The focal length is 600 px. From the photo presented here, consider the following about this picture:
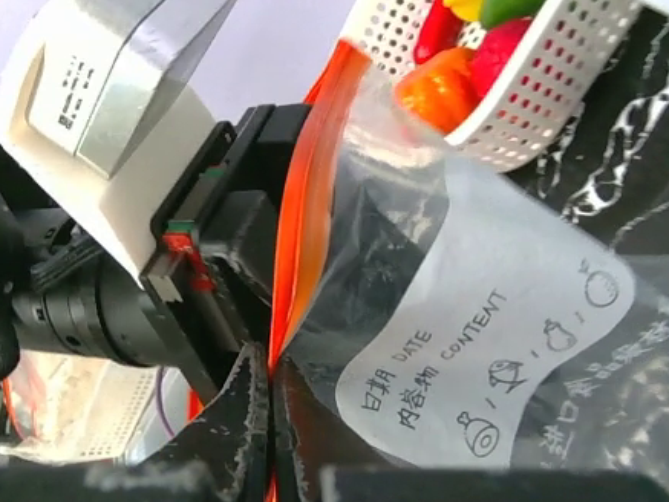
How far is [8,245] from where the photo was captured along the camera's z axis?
18.0cm

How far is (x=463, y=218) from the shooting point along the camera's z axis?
0.539ft

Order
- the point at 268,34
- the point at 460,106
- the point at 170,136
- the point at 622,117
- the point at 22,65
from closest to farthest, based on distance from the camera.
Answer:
the point at 22,65 → the point at 170,136 → the point at 622,117 → the point at 460,106 → the point at 268,34

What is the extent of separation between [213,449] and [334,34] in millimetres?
707

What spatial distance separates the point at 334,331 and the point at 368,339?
0.033 feet

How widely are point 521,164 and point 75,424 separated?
0.708 meters

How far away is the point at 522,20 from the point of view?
412mm

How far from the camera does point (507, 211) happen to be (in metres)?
0.170

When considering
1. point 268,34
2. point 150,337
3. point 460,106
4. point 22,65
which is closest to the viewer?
point 22,65

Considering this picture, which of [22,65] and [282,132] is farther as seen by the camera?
[282,132]

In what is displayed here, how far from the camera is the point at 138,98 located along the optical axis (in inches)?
4.43

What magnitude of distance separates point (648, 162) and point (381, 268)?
0.280 m

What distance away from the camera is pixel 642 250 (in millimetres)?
358

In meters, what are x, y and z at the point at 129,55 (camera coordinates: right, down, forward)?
(-0.038, -0.036, 0.109)

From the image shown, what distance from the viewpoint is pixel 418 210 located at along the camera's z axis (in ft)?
0.533

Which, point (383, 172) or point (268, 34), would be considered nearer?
point (383, 172)

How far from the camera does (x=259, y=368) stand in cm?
12.7

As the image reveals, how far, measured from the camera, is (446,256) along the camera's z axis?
163mm

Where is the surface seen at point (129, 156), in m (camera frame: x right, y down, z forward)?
(-0.045, -0.021, 0.130)

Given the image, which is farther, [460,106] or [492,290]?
[460,106]

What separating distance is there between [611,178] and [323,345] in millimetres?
304

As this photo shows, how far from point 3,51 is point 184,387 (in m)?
0.466

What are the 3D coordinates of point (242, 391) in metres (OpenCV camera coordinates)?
(-0.017, 0.027, 0.112)
